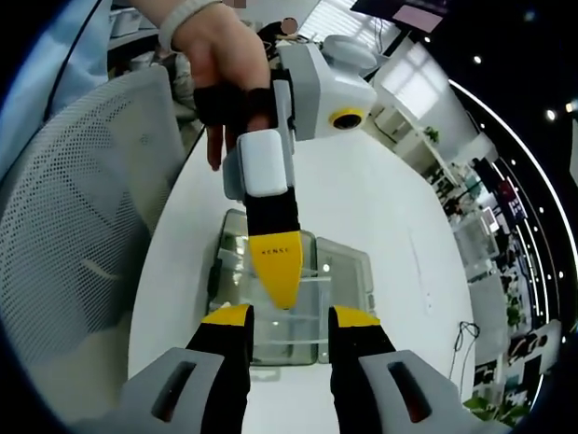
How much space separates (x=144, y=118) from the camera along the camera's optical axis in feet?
0.543

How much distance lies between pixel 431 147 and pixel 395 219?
356.5 centimetres

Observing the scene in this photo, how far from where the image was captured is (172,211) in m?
0.223

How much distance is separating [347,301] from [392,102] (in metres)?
5.079

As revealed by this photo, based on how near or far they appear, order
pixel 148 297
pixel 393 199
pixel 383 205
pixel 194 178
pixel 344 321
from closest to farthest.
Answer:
pixel 344 321
pixel 148 297
pixel 194 178
pixel 383 205
pixel 393 199

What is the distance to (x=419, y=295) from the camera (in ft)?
1.239

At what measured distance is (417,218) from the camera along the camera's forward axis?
58.3 cm

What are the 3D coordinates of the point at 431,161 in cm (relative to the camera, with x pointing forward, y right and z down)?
(310.2, 284.6, -111.6)

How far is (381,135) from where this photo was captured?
3738 millimetres

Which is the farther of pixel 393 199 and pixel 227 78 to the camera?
pixel 393 199

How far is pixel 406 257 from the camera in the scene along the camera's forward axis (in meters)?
0.425

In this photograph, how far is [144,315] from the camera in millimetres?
147

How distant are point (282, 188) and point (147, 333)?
0.661ft

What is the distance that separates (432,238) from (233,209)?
0.697 m

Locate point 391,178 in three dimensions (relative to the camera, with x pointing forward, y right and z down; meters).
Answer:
(0.631, 0.365, -0.138)

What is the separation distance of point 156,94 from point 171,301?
9.47 inches

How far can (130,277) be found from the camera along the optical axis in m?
0.187

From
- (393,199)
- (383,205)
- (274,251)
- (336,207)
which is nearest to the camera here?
(274,251)

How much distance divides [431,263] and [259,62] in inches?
25.63

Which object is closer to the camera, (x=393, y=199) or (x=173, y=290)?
(x=173, y=290)

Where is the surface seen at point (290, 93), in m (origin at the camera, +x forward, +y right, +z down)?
(0.102, 0.001, -0.073)

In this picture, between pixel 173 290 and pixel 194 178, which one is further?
pixel 194 178

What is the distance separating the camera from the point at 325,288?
24.1 cm
